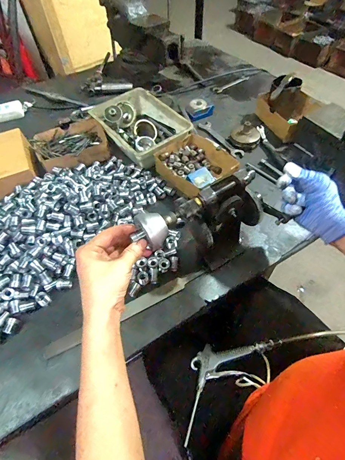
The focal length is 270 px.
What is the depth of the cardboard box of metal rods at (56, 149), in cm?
69.1
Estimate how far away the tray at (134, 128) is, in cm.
70.7
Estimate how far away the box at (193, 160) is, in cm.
63.2
